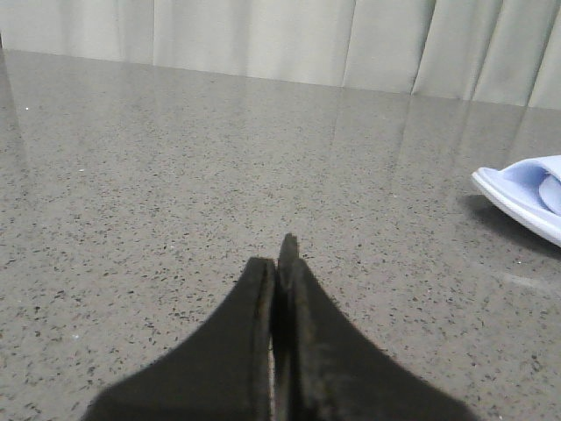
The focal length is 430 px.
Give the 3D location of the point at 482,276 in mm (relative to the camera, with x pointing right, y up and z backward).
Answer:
(124, -53, -267)

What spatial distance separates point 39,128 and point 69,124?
2.7 cm

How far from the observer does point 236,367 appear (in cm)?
6.2

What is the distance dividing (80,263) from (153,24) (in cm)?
55.8

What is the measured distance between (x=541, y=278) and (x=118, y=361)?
248 millimetres

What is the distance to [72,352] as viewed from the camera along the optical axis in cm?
18.8

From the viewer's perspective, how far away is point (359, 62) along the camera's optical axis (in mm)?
704

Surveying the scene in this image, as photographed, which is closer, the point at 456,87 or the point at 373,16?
the point at 373,16

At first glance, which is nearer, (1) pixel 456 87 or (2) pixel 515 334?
(2) pixel 515 334

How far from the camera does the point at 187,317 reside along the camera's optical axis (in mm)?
213

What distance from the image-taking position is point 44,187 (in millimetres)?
318

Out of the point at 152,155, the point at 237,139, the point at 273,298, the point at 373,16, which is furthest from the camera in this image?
the point at 373,16

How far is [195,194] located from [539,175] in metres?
0.269

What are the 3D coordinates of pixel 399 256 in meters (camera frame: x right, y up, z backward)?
(0.076, -0.042, -0.279)

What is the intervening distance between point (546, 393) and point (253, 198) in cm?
21.5

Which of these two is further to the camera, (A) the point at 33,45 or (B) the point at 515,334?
(A) the point at 33,45

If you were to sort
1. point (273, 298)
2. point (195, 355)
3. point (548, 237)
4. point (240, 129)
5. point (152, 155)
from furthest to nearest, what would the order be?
point (240, 129), point (152, 155), point (548, 237), point (273, 298), point (195, 355)

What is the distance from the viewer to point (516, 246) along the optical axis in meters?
0.303

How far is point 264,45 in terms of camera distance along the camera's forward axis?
707 millimetres

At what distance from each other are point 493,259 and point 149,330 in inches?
8.66

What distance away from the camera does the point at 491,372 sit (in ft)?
0.656

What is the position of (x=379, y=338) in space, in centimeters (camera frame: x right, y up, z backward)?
(4.8, -7.3, -21.2)

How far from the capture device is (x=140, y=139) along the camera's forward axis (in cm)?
42.6
